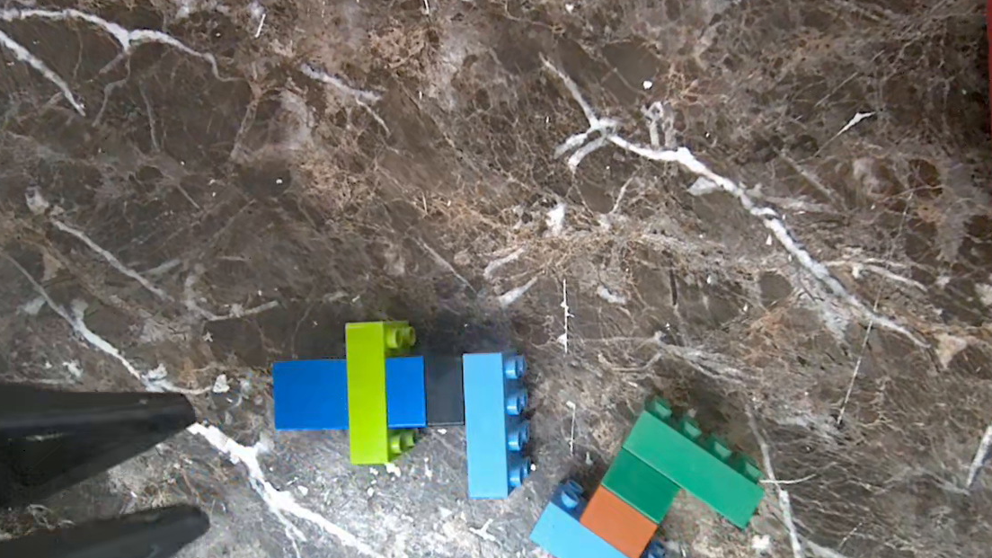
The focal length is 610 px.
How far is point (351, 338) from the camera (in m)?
0.293
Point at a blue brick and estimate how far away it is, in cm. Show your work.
Pixel: (306, 381)
Endpoints: (273, 396), (347, 394)
Size in the image = √((347 − 273)² + (396 − 394)²) = 74 px
Actual size ≈ 3.8 cm
Distance from the camera = focal length × actual size ÷ size in the image = 610 × 3.8 ÷ 74 = 31.3 cm
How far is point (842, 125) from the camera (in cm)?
29.5
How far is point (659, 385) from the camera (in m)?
0.307
